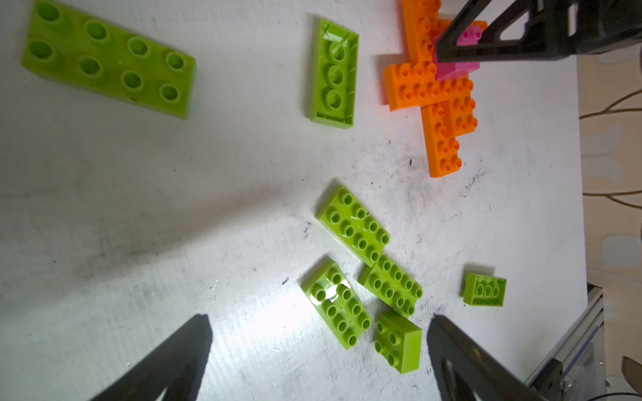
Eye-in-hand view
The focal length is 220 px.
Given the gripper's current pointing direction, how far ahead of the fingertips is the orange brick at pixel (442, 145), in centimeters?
Approximately 14.4 centimeters.

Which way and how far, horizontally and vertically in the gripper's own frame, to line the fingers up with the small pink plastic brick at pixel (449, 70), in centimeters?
Move the gripper 10.8 centimeters right and 9.4 centimeters up.

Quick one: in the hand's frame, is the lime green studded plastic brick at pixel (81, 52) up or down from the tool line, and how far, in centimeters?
Move the gripper 9.9 centimeters up.

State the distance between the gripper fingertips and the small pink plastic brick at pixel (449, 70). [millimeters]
My estimate: 208 millimeters.

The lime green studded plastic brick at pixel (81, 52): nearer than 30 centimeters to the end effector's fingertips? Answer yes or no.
Yes.

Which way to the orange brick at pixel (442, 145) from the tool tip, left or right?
Right, no doubt.

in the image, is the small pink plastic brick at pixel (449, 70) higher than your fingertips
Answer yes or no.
Yes.

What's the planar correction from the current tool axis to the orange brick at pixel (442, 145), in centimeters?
The sideways and vertical offset from the gripper's axis to the orange brick at pixel (442, 145) is 11.4 centimeters right and 3.7 centimeters up.

